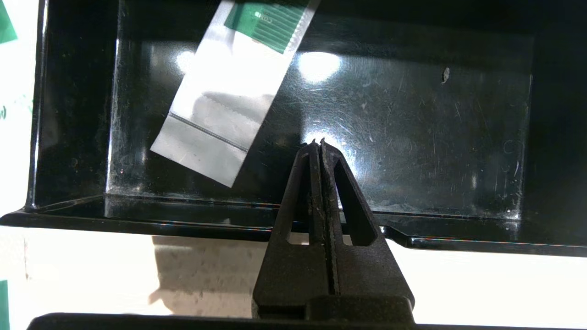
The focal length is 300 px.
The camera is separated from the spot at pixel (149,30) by 0.137 m.
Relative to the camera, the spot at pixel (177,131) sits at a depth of 0.140 m.
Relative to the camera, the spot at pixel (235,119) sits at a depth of 0.142 m.
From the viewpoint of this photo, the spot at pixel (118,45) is 0.137 m away.
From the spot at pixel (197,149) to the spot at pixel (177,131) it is 0.012 m.
